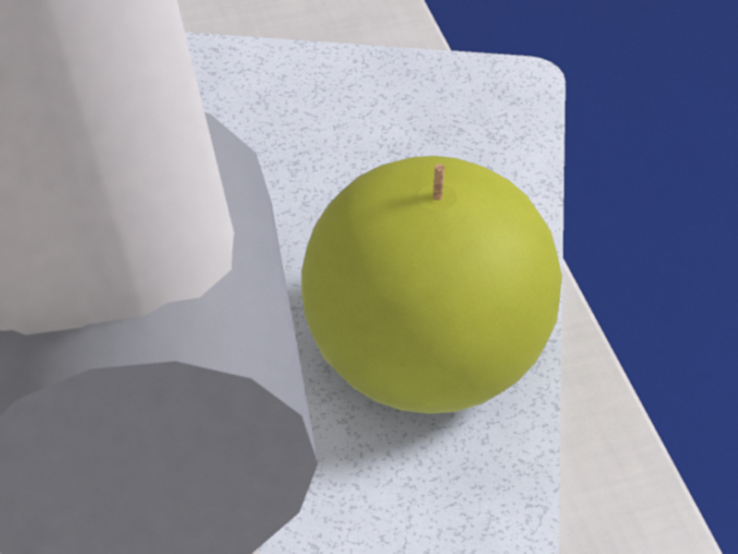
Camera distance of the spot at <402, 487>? 20.7 inches
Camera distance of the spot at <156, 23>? 10.8 inches
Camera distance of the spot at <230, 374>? 11.7 inches
